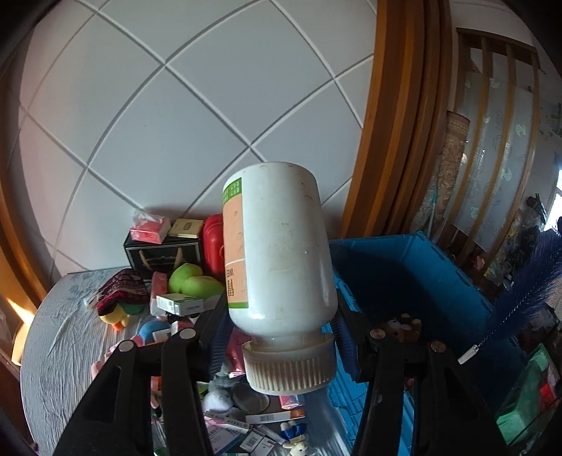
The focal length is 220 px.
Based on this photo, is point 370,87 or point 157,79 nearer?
point 157,79

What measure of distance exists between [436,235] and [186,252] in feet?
5.152

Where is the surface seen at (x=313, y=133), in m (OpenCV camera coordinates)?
(0.124, -0.399, 0.750)

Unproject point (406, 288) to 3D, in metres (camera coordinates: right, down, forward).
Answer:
(0.428, 0.173, 0.634)

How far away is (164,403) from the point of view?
0.133 feet

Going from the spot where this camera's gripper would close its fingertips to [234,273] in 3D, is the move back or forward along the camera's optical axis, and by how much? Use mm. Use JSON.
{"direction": "back", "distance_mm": 41}

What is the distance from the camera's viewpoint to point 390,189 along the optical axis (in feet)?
2.800

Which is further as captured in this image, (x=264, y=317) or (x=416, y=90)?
(x=416, y=90)

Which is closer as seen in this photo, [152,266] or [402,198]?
[152,266]

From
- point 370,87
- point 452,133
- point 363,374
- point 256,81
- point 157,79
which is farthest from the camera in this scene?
point 452,133

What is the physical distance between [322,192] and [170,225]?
2.086ft

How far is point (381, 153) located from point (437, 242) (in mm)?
998

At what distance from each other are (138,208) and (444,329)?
1084 millimetres

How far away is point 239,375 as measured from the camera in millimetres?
409

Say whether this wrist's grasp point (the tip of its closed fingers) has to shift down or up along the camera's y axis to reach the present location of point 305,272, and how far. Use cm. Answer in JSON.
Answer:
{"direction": "up", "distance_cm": 2.1}

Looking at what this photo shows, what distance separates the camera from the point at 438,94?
0.645 meters

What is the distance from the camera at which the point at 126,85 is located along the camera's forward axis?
40.7 centimetres

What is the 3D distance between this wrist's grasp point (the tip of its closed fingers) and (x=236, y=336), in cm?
38.2

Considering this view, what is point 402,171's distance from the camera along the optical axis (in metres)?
0.862

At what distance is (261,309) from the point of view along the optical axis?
0.079 m

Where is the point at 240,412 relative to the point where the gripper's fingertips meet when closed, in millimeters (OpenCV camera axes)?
(-93, 367, 239)

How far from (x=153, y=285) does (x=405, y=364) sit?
69.1 centimetres

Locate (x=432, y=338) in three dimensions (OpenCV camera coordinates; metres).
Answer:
(0.472, 0.315, 0.495)

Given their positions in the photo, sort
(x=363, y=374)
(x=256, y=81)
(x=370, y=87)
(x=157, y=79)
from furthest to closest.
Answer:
(x=370, y=87) → (x=256, y=81) → (x=157, y=79) → (x=363, y=374)

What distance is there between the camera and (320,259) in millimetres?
91

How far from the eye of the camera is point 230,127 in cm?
63.3

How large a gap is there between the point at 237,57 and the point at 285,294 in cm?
74.0
